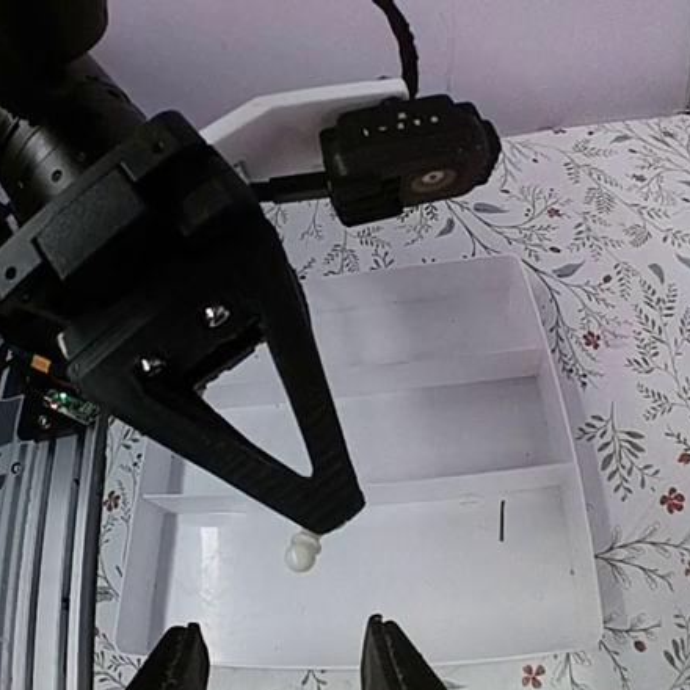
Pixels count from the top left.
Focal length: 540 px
fingertips → the white tray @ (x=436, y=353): 30 centimetres
